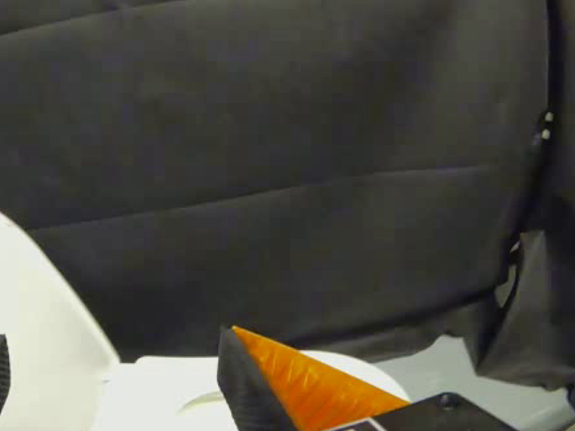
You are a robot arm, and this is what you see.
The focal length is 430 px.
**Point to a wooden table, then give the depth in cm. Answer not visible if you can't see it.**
not visible

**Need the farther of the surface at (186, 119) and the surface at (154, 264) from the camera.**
surface at (154, 264)

